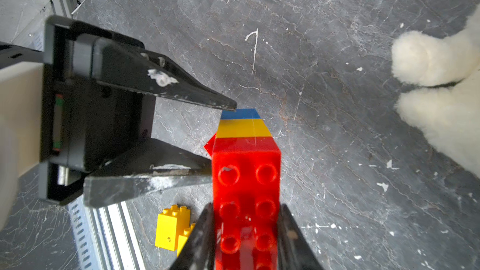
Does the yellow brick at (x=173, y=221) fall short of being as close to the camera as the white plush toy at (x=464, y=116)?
yes

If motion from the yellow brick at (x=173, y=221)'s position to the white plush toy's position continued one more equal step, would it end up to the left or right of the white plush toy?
right

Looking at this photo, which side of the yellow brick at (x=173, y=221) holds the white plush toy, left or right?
right

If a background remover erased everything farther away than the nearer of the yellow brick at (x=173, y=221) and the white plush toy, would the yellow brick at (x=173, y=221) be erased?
yes

